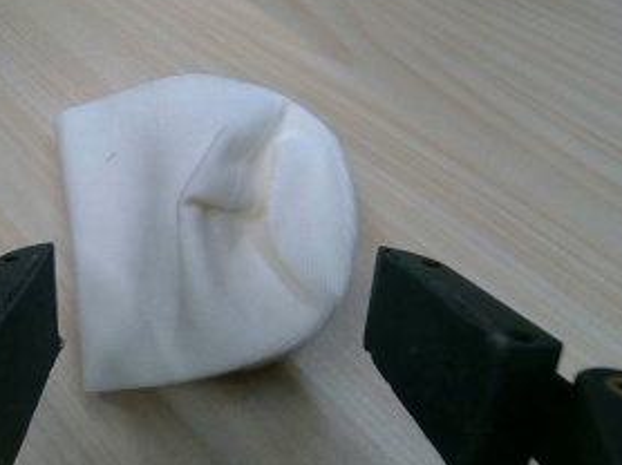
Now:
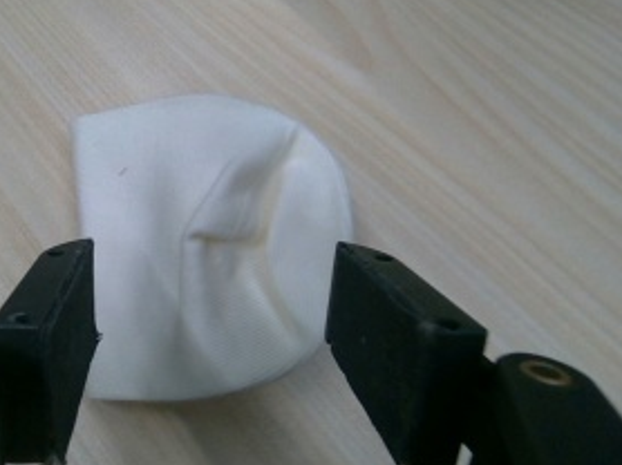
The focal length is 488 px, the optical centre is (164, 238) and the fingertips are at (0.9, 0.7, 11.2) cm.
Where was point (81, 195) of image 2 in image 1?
[68, 185]
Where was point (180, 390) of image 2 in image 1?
[187, 368]
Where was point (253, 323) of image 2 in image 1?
[260, 292]
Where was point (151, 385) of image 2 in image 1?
[155, 368]
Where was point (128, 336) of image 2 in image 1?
[127, 318]
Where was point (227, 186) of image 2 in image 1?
[220, 154]
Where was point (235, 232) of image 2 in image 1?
[232, 200]
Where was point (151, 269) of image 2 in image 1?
[145, 248]
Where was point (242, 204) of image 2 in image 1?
[238, 173]
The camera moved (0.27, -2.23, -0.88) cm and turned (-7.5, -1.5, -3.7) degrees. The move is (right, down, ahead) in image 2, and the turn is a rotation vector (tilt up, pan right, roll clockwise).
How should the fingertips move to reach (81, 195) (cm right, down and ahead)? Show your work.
Match in image 1: (68, 185)
Lens distortion: small
With the camera's turn undone = (68, 185) rotated by (7.5, 1.5, 3.7) degrees = (85, 114)
Parallax in y = 114 − 195 = -81 px
Pixels from centre = 114 − 238 = -124 px
Depth = (focal length × move down − pixels from centre × move ahead) ÷ parallax = (488 × (-2.23) − (-124) × (-0.88)) ÷ (-81) = (-1088.24 − 109.12) ÷ (-81) = -1197.36 ÷ (-81) = 14.8 cm
Right of the camera = (x − centre x) × depth ÷ focal length = (81 − 164) × 14.8 ÷ 488 = -2.5 cm
Down from the camera = (y − centre y) × depth ÷ focal length = (195 − 238) × 14.8 ÷ 488 = -1.3 cm
Offset = (right, down, depth) − fingertips = (-2.5, -1.3, 14.8) − (0.9, 0.7, 11.2) = (-3.4, -2.0, 3.6) cm
Between the fingers? no
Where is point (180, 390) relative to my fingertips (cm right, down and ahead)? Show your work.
Match in image 1: (187, 368)
Lens distortion: small
With the camera's turn undone = (187, 368) rotated by (7.5, 1.5, 3.7) degrees = (193, 303)
Parallax in y = 303 − 390 = -87 px
Pixels from centre = 303 − 238 = 65 px
Depth = (focal length × move down − pixels from centre × move ahead) ÷ parallax = (488 × (-2.23) − 65 × (-0.88)) ÷ (-87) = (-1088.24 − (-57.2)) ÷ (-87) = -1031.04 ÷ (-87) = 11.9 cm
Right of the camera = (x − centre x) × depth ÷ focal length = (180 − 164) × 11.9 ÷ 488 = 0.4 cm
Down from the camera = (y − centre y) × depth ÷ focal length = (390 − 238) × 11.9 ÷ 488 = 3.7 cm
Offset = (right, down, depth) − fingertips = (0.4, 3.7, 11.9) − (0.9, 0.7, 11.2) = (-0.5, 3.0, 0.7) cm
Between the fingers? no
